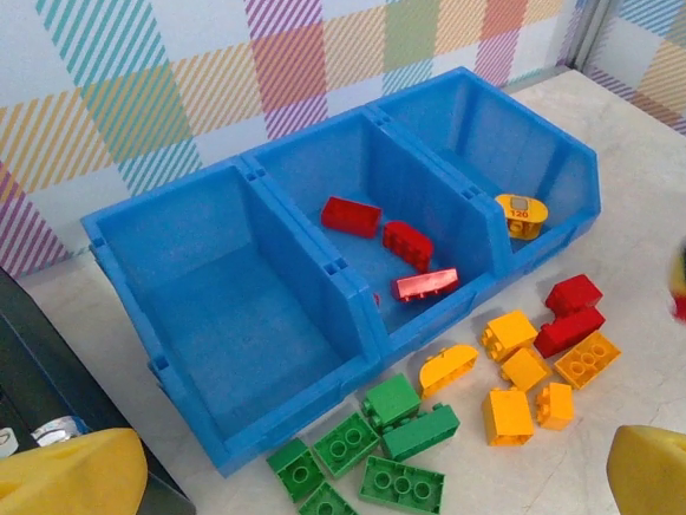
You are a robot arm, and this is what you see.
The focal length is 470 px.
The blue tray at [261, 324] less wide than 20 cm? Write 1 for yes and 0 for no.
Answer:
0
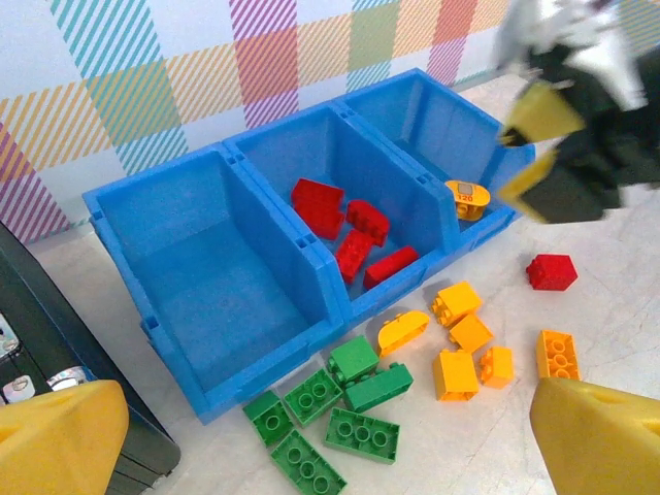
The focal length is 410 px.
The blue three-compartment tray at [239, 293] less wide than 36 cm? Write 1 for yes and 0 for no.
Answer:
1
